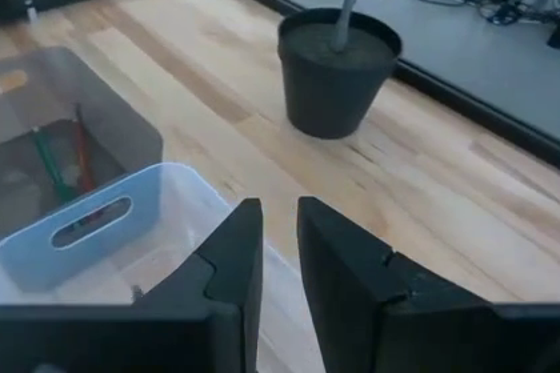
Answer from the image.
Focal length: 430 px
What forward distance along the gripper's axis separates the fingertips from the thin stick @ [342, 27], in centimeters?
32.9 centimeters in the pointing direction.

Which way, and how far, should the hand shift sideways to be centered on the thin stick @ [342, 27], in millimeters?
Maybe 88 millimeters to the right.

